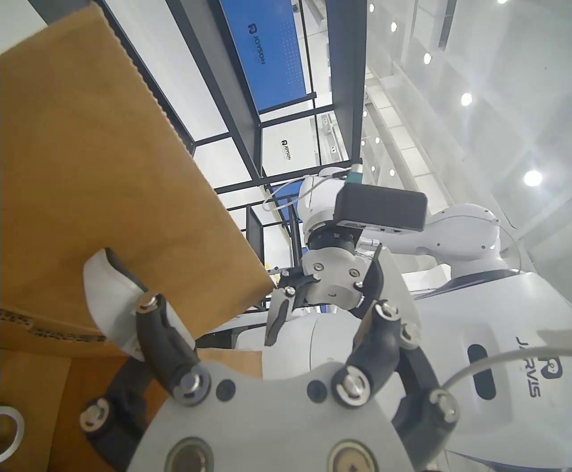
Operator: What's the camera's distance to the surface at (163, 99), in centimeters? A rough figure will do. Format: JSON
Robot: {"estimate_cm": 85}
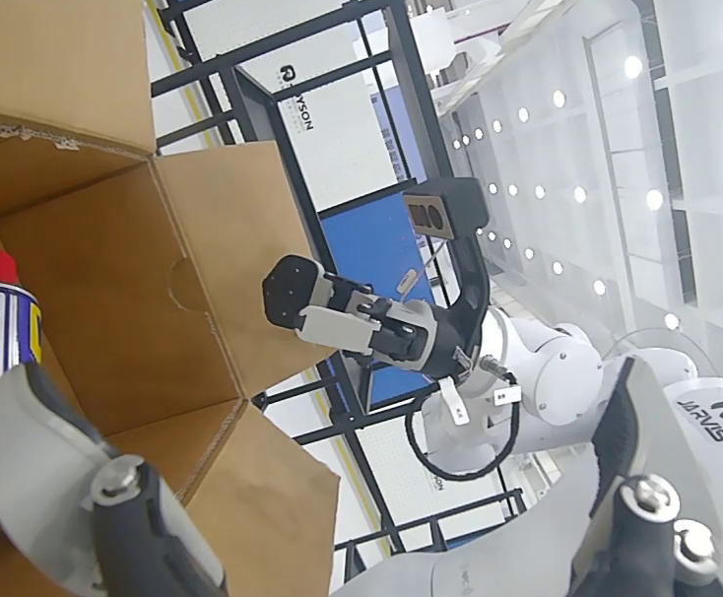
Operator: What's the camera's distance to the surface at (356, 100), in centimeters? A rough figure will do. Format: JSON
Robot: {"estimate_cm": 298}
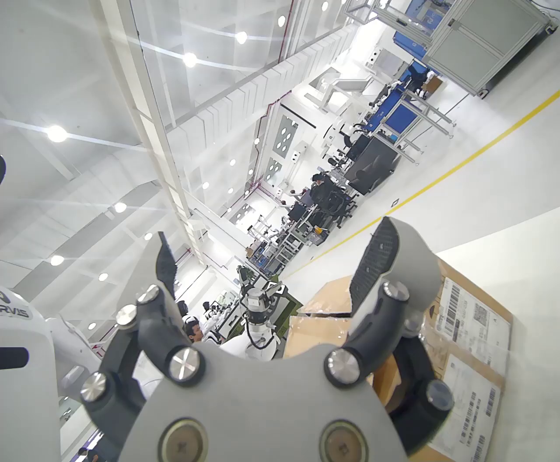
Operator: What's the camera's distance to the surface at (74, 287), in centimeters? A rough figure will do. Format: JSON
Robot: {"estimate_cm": 442}
